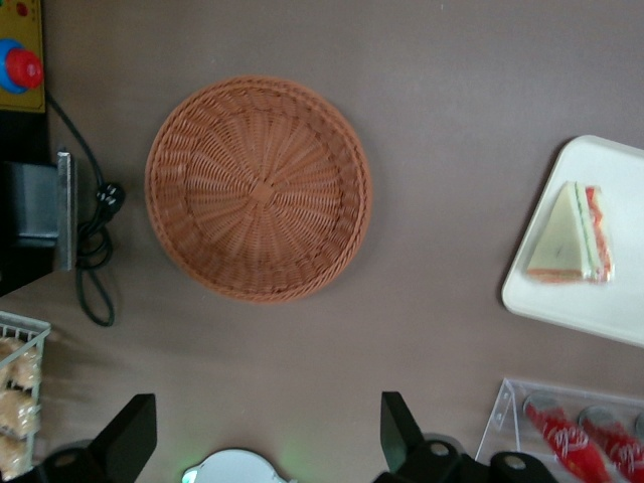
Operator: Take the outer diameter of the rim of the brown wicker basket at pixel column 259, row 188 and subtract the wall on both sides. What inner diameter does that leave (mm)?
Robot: 272mm
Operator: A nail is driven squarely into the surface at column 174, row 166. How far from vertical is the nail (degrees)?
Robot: 58°
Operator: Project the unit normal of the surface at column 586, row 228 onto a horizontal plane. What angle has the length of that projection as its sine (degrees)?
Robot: 51°
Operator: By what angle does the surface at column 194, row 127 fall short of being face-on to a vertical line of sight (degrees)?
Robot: 56°
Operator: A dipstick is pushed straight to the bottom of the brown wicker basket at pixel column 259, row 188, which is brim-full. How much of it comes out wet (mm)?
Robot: 42mm
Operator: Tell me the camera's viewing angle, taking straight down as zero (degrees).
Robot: 15°
